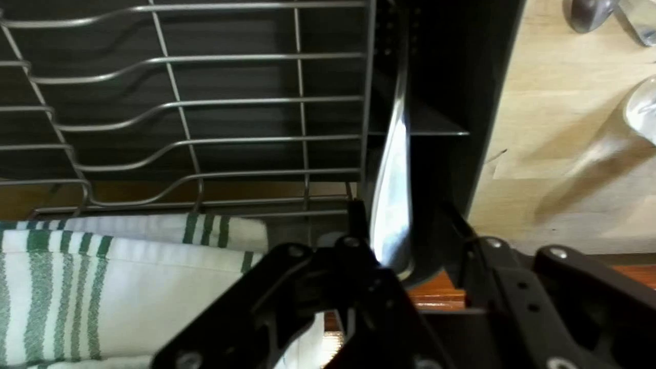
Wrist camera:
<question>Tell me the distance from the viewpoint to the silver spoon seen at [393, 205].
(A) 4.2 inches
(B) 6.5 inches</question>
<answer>(B) 6.5 inches</answer>
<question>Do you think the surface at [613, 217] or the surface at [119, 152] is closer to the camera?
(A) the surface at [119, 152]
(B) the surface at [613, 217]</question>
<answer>(A) the surface at [119, 152]</answer>
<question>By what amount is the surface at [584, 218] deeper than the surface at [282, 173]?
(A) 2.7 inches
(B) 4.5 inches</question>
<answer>(B) 4.5 inches</answer>
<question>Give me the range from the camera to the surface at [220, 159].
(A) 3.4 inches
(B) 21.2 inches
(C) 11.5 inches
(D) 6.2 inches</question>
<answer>(C) 11.5 inches</answer>
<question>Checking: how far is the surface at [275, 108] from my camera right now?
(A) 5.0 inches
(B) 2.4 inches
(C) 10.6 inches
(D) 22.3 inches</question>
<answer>(C) 10.6 inches</answer>
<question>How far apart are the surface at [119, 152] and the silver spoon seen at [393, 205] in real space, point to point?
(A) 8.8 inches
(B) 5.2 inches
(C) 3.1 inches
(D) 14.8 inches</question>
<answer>(A) 8.8 inches</answer>
